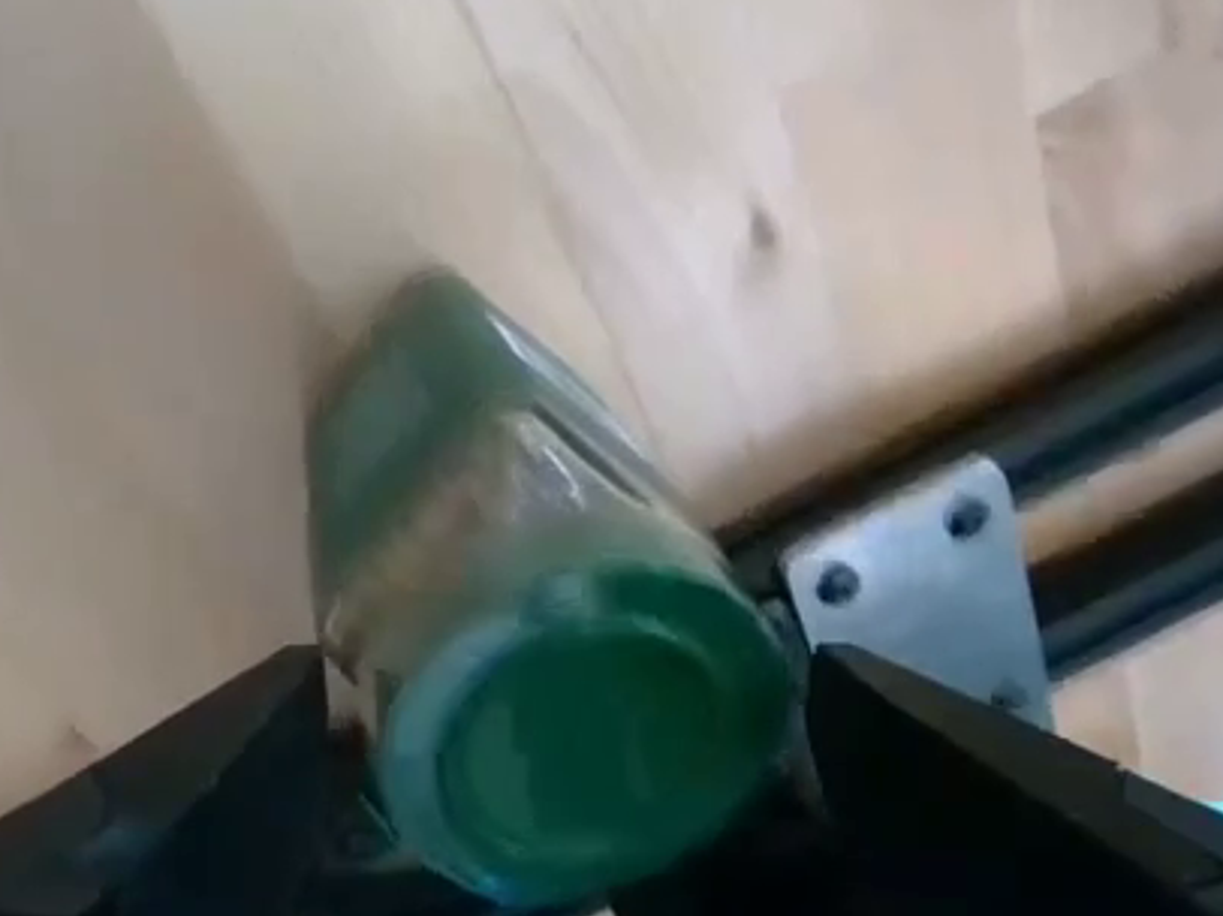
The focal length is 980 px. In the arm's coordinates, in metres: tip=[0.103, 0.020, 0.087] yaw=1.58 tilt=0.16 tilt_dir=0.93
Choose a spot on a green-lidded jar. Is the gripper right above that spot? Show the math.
Green-lidded jar: pixel (531, 676)
Where the gripper would land: (473, 400)
Gap right in the image: about -0.007 m, after correcting for the viewing angle (in raw pixels, the point is right of the landing spot)
Gap up in the image: about 0.009 m, after correcting for the viewing angle (in raw pixels, the point is below the landing spot)
Image right, in the arm's axes = (cos(yaw), sin(yaw)) = (cos(1.58), sin(1.58)) = (-0.009, 1.000)
Image up, in the arm's axes = (-sin(yaw), cos(yaw)) = (-1.000, -0.009)
Move = gap right * image right + gap up * image up = -0.007 * (-0.009, 1.000) + 0.009 * (-1.000, -0.009) = (-0.009, -0.007) m
New position = tip + move = (0.103, 0.020) + (-0.009, -0.007) = (0.094, 0.013) m
Length of the move = sqrt((-0.009)^2 + (-0.007)^2) = 0.011 m
Lined up (within 0.02 m)? 0.011 < 0.02, so yes
